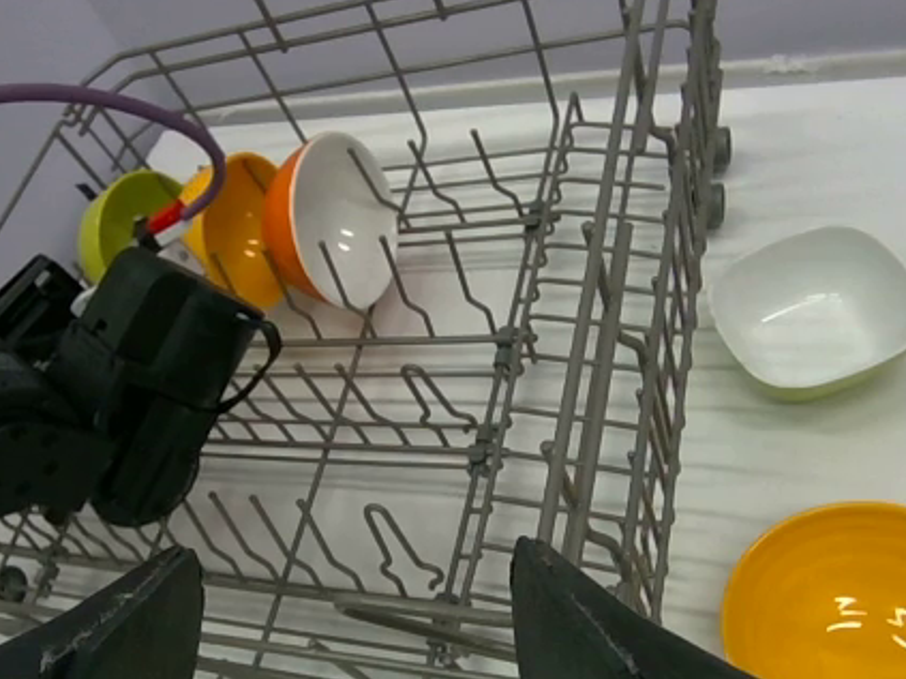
What's the distance from the claw tips to the orange-yellow bowl located at 874,609? Reply in plain English.
The orange-yellow bowl located at 874,609 sits 35.3 cm from the gripper's fingertips.
What's the distance from the claw tips to the white bowl located at 821,307? Reply in plain English.
The white bowl located at 821,307 sits 44.1 cm from the gripper's fingertips.
